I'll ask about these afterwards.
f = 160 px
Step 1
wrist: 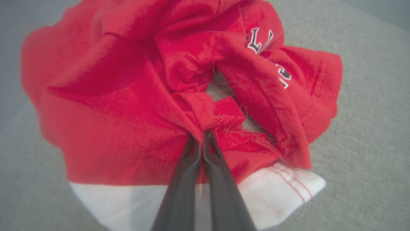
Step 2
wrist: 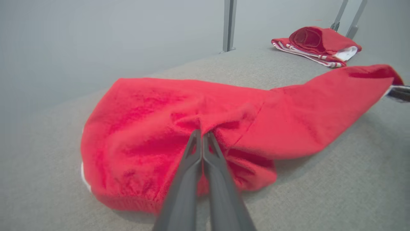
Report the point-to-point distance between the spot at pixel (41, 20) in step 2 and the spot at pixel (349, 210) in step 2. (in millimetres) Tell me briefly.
About 745 millimetres.
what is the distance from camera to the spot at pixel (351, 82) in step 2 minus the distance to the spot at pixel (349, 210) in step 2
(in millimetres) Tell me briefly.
45 millimetres, approximately.
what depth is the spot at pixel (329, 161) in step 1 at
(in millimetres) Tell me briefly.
It's about 110 millimetres away.
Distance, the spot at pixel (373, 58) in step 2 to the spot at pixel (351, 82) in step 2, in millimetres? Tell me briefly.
Approximately 340 millimetres.
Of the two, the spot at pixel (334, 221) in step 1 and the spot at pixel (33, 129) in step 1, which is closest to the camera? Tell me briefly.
The spot at pixel (334, 221) in step 1 is nearer the lens.
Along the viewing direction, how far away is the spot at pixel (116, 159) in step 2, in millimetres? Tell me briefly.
121 millimetres or so.
